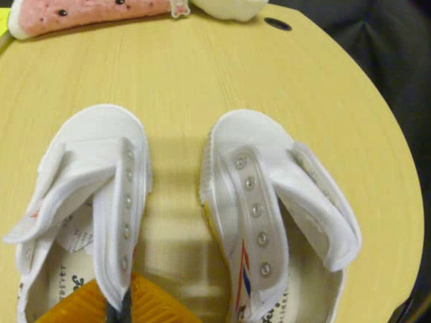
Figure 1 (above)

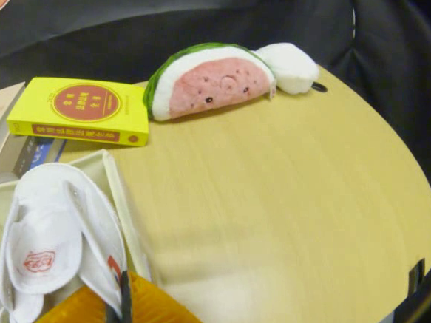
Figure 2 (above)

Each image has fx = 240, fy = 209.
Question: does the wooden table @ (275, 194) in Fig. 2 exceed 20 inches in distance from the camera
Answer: No.

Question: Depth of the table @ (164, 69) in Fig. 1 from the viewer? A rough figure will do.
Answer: Approx. 11 inches.

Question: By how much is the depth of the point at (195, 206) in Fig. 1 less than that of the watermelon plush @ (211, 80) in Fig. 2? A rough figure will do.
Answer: 10 inches.

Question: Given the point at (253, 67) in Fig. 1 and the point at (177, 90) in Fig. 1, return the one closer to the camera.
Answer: The point at (177, 90) in Fig. 1.

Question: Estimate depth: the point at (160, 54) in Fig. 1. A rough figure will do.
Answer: Approx. 11 inches.

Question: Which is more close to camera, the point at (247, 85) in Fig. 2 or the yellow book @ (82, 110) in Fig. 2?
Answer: The yellow book @ (82, 110) in Fig. 2.

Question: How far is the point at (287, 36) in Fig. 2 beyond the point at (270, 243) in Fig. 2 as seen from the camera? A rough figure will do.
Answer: Approx. 17 inches.

